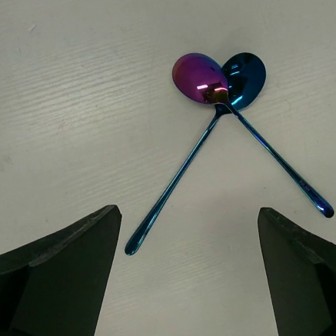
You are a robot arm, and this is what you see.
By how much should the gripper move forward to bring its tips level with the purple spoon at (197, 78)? about 5.6 in
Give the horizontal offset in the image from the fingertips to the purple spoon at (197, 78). 0.1 in to the right
